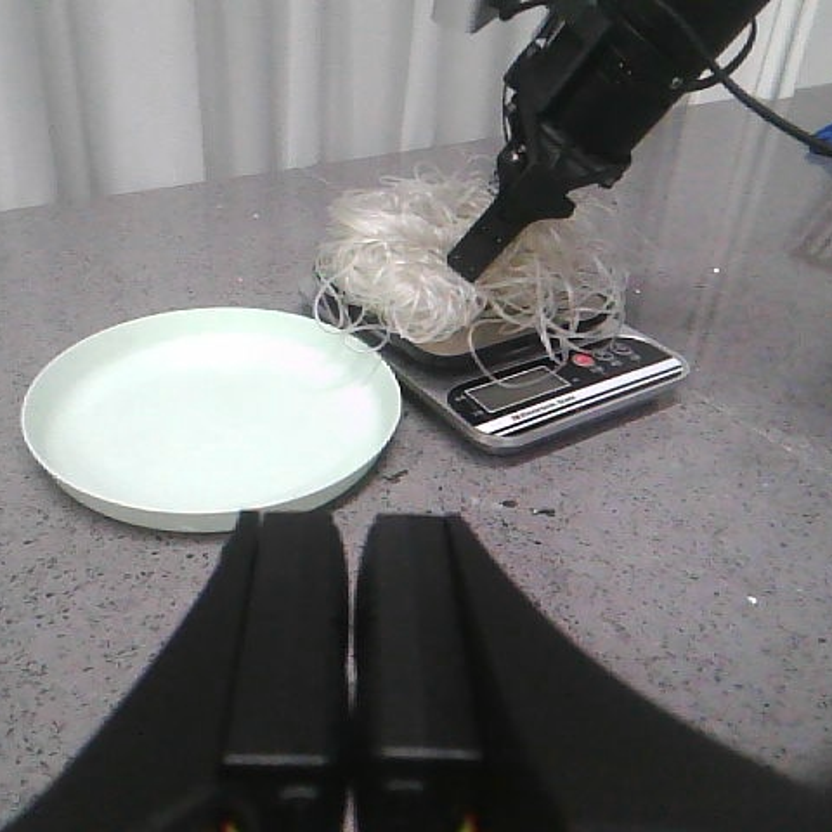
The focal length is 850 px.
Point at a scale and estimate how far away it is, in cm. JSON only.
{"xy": [545, 397], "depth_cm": 42.8}
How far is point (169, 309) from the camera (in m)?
0.547
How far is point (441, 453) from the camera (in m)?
0.418
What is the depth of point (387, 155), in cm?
85.8
